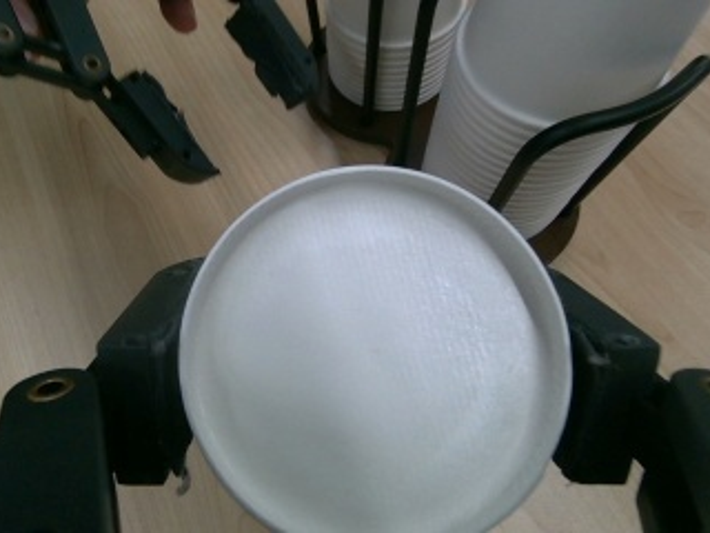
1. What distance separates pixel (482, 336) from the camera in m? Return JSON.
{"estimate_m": 0.076}
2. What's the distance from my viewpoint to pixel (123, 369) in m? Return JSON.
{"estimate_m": 0.066}
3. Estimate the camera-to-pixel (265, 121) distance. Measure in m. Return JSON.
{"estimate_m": 0.305}
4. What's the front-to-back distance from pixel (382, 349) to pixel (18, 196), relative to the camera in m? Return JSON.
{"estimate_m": 0.209}
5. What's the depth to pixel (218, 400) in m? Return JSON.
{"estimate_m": 0.072}
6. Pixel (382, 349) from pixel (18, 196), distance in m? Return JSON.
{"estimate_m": 0.305}
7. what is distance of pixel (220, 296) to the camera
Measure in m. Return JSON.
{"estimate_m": 0.075}
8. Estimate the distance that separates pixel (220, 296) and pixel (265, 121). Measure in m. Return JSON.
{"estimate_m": 0.253}
